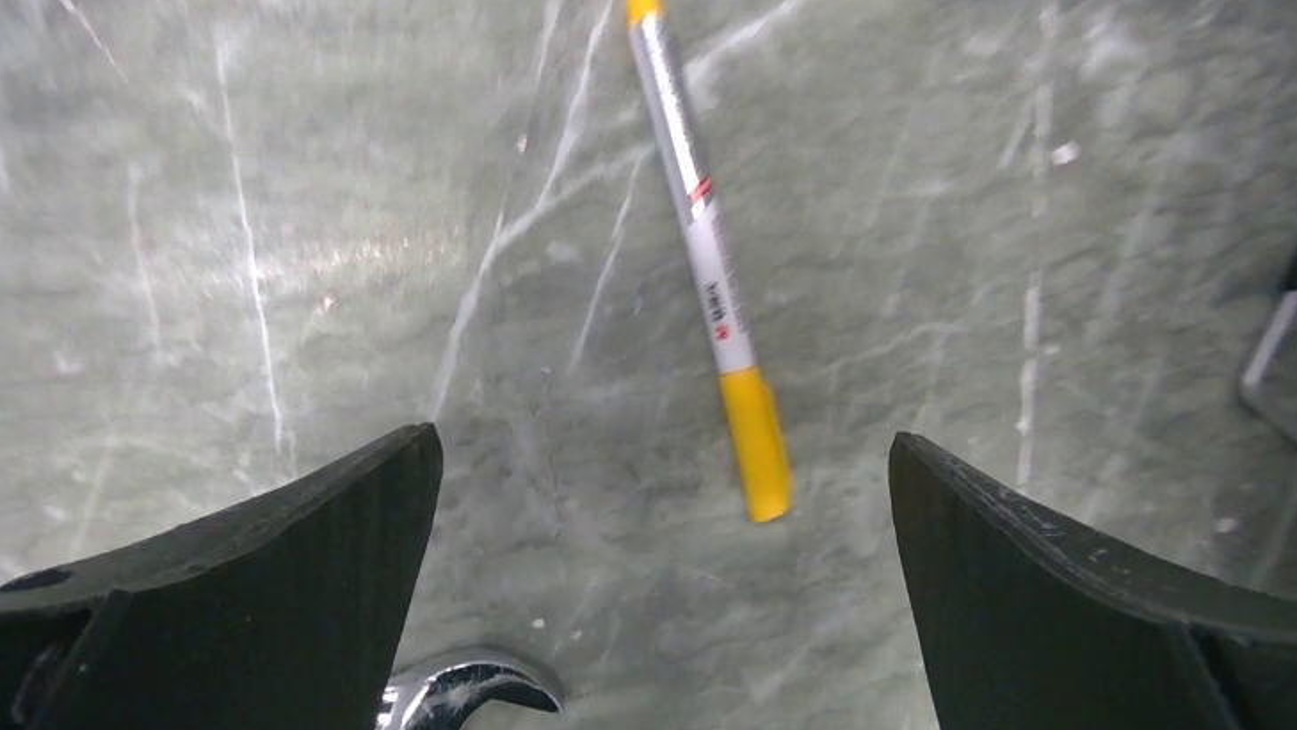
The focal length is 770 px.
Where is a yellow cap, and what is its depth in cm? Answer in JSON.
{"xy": [746, 394], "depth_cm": 21.0}
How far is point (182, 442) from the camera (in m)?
0.181
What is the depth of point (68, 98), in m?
0.170
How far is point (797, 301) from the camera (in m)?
0.218
